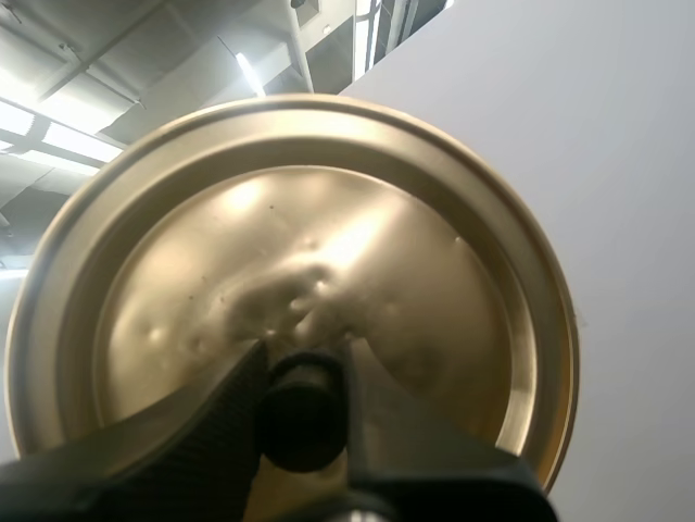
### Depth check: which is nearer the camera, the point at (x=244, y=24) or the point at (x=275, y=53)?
The point at (x=244, y=24).

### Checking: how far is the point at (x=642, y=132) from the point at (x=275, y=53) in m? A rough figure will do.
About 2.8m.

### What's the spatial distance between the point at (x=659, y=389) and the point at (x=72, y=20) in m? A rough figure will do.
About 2.2m.

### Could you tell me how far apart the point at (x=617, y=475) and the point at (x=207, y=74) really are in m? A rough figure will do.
About 2.8m.

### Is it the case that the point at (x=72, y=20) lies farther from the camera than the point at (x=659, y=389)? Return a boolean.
True

